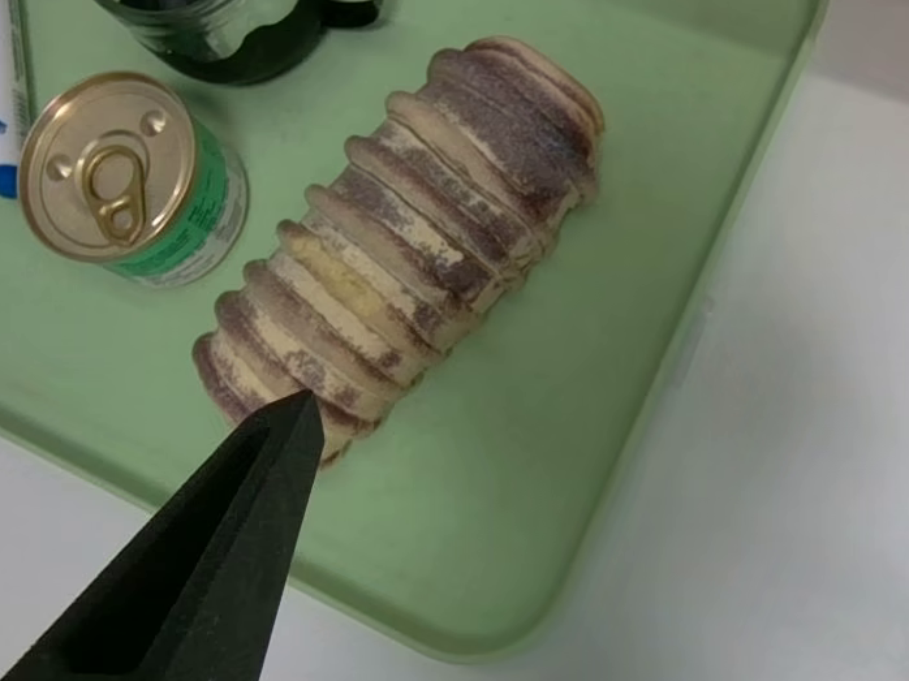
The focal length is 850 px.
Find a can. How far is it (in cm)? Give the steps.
Location: (129, 176)
Edge pixels: (104, 266), (166, 87)
Apparent size = sqrt((166 - 104)^2 + (266 - 87)^2) = 189 px
True size ≈ 6.3 cm
Depth = focal length * true size / apparent size = 850 * 6.3 / 189 = 28.3 cm
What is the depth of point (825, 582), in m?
0.258
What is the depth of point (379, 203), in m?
0.253
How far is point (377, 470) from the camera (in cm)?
28.5
